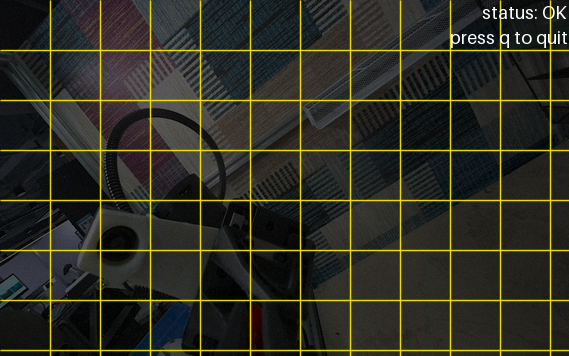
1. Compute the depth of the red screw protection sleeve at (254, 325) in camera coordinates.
88 mm
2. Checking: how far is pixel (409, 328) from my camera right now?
494 mm
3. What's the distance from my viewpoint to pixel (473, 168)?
713 mm
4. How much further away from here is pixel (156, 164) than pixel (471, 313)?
190 mm
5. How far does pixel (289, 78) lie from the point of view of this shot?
623 mm
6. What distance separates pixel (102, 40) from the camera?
561 mm
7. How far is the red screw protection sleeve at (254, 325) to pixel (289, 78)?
603 mm
